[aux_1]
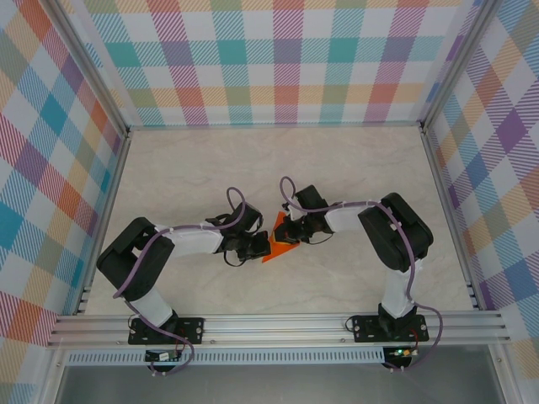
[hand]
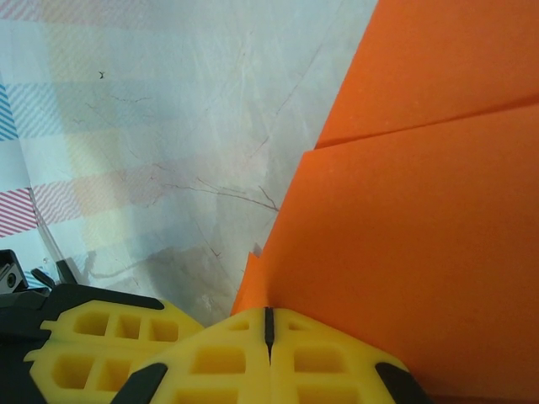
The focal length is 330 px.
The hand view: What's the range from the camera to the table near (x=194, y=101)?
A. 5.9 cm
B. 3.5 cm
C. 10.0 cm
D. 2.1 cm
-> C
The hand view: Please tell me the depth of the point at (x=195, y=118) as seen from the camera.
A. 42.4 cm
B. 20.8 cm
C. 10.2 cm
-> C
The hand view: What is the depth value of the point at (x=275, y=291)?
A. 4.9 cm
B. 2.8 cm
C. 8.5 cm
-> C
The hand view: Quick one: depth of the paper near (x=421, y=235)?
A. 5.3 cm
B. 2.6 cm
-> A
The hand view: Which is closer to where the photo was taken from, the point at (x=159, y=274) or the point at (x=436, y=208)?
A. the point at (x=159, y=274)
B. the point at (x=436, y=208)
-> B
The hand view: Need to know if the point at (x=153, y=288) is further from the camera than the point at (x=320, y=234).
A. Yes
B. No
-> A
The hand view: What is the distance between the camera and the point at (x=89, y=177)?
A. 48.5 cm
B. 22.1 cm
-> B
